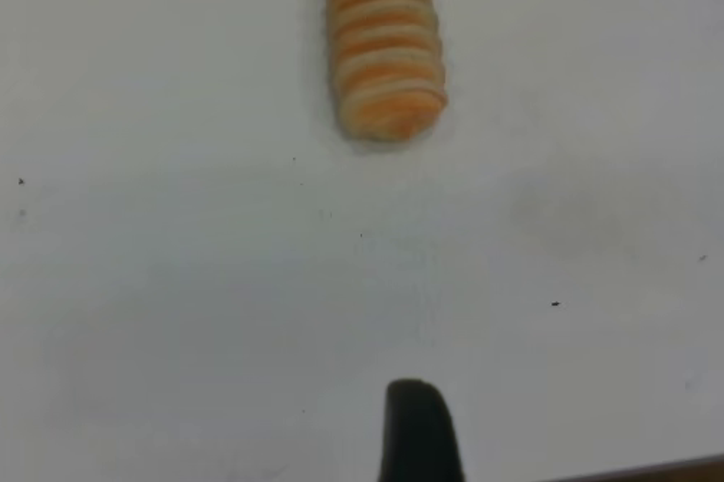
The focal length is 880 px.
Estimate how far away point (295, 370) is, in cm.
44.4
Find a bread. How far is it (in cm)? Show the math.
Location: (384, 42)
Edges: (329, 38), (436, 28)
Span in the image = sqrt((436 - 329)^2 + (38 - 28)^2) = 107 px
True span: about 6.2 cm
Depth = focal length * true span / span in the image = 880 * 6.2 / 107 = 51.0 cm
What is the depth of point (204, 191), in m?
0.49
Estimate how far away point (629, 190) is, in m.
0.49
